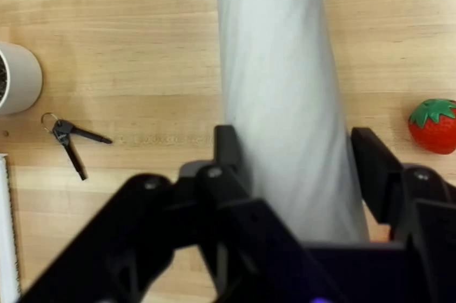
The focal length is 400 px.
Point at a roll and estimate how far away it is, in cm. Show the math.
Pixel: (281, 98)
Edge pixels: (222, 85), (335, 73)
Size in pixels = sqrt((335 - 222)^2 + (85 - 73)^2) = 114 px
Physical size: about 4.7 cm
Distance from the camera = focal length * physical size / size in pixels = 400 * 4.7 / 114 = 16.5 cm
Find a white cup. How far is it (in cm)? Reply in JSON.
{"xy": [24, 73], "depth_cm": 40.1}
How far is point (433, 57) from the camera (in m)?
0.356
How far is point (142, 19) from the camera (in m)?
0.408
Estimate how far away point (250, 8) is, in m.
0.166
